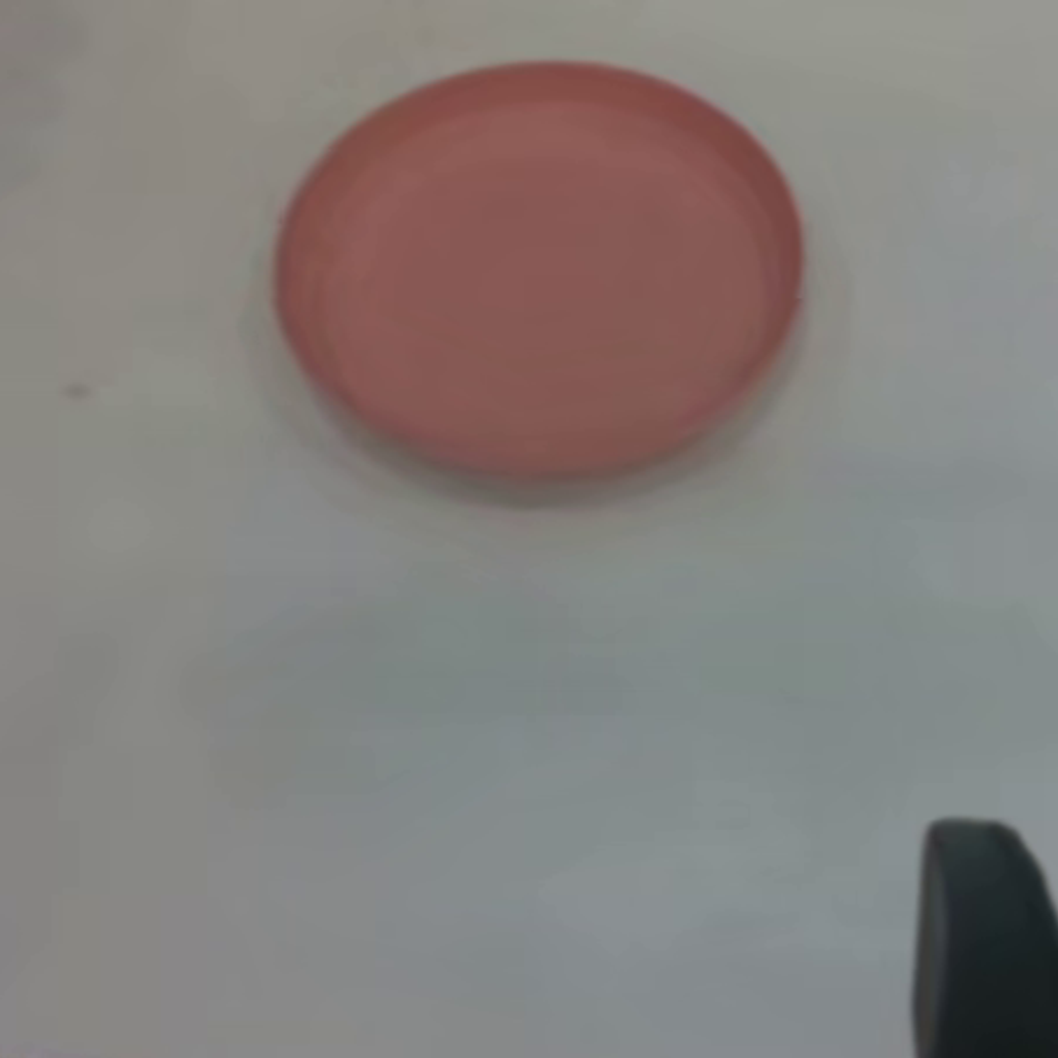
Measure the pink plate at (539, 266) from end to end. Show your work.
True span ~ 20.1 cm
Opposite edges: (278, 271), (800, 271)
Span in pixels = 800 - 278 = 522 px
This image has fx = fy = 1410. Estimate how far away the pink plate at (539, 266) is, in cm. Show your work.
Distance = focal length * true span / span in pixels = 1410 * 20.1 / 522 = 54.3 cm
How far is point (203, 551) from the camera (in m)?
0.51
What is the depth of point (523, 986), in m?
0.43
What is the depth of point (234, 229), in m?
0.58
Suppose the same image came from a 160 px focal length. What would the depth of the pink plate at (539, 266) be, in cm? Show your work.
Distance = focal length * true span / span in pixels = 160 * 20.1 / 522 = 6.2 cm
